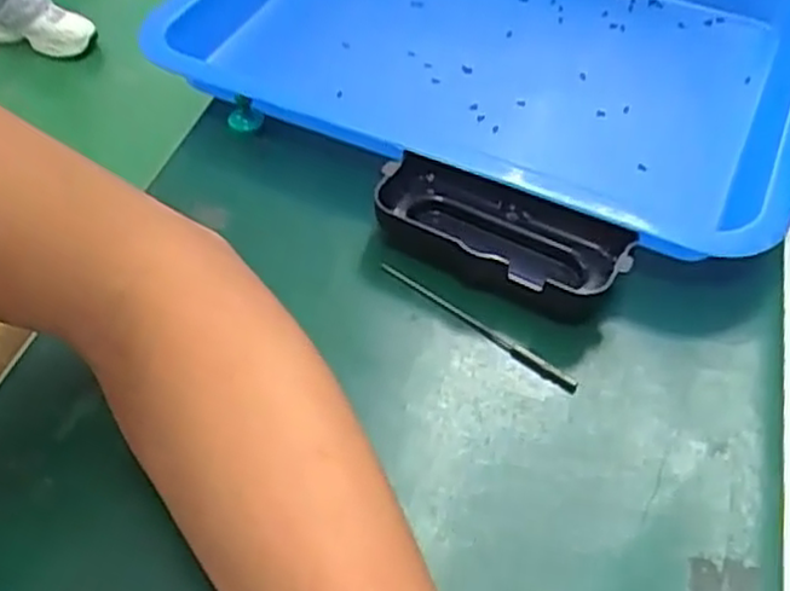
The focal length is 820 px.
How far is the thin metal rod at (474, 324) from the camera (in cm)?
35.2
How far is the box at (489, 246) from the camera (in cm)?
36.5
